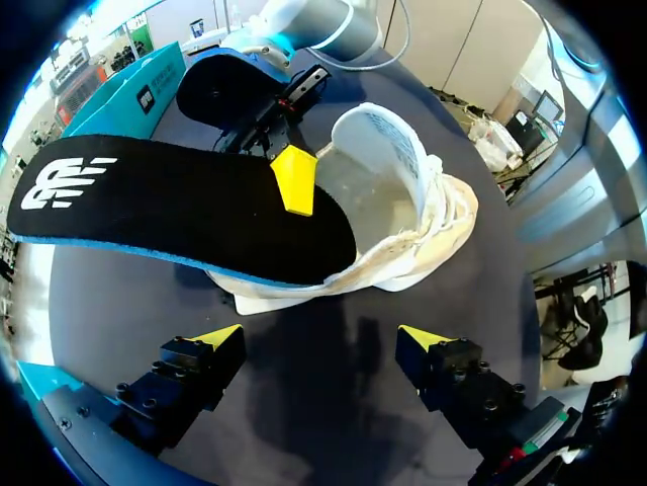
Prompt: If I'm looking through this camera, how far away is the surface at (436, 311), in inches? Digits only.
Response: 8

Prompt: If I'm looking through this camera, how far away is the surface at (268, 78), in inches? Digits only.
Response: 5

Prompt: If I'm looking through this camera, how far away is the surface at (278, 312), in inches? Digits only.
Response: 8

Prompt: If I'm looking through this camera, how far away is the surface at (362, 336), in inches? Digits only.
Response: 8

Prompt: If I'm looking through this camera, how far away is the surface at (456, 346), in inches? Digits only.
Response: 3

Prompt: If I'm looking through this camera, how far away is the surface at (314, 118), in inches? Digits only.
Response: 12

